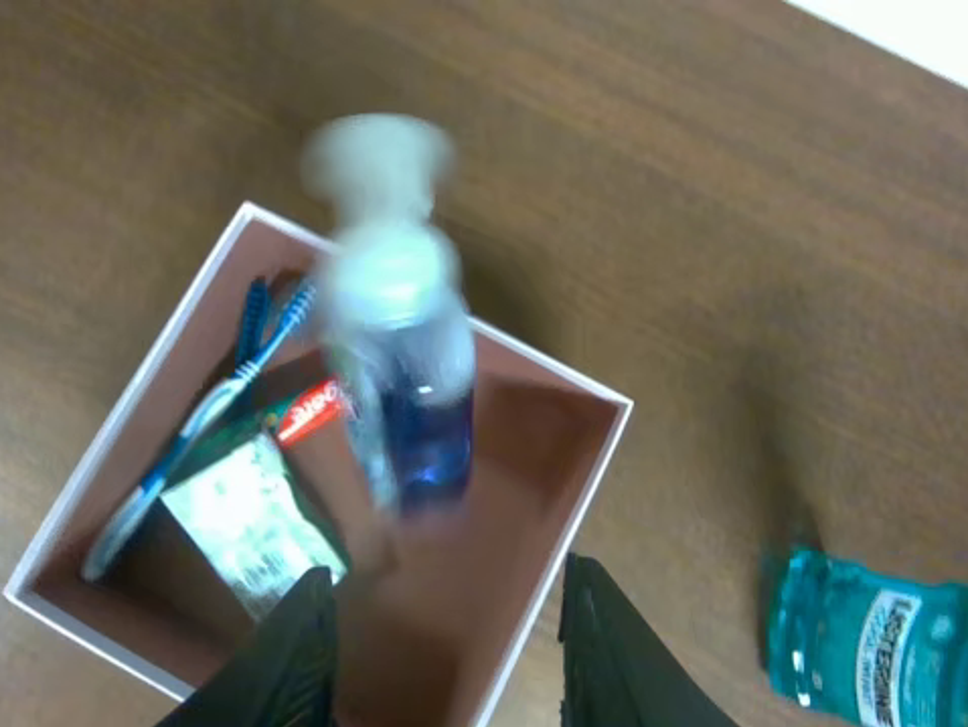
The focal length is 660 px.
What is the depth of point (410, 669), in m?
0.346
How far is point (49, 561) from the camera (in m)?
0.281
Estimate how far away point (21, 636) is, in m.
0.344
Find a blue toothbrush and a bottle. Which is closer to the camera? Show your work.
Blue toothbrush: pixel (120, 527), depth ≈ 31.8 cm
Bottle: pixel (900, 655), depth ≈ 26.4 cm
Depths: 26.4 < 31.8
Answer: bottle
